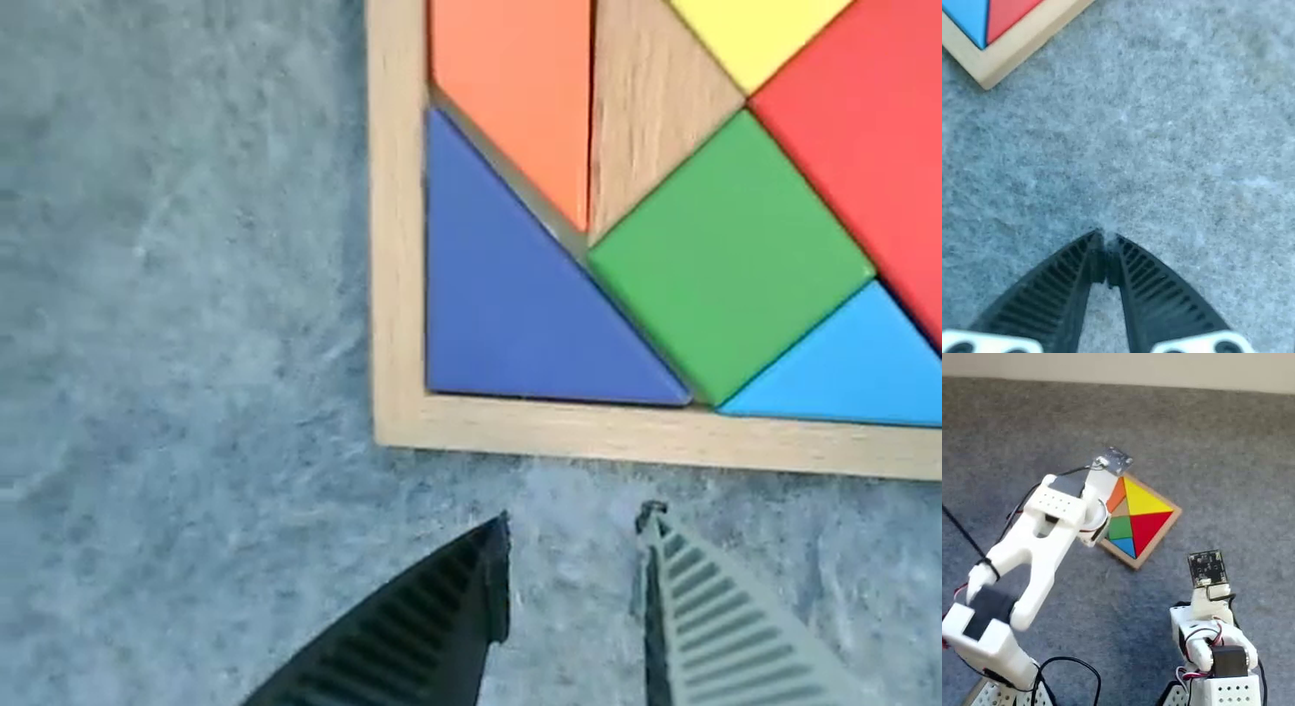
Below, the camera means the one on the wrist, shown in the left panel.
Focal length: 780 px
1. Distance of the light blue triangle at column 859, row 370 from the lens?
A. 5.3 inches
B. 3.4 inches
A. 5.3 inches
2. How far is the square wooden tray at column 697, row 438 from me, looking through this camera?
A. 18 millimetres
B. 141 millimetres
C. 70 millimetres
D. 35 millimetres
B. 141 millimetres
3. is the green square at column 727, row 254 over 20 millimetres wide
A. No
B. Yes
B. Yes
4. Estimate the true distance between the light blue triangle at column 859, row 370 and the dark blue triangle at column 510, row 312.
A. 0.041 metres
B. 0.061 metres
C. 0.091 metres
B. 0.061 metres
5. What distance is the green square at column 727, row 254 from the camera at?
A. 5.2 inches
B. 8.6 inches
A. 5.2 inches
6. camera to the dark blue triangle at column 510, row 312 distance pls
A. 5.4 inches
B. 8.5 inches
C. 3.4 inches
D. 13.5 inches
A. 5.4 inches
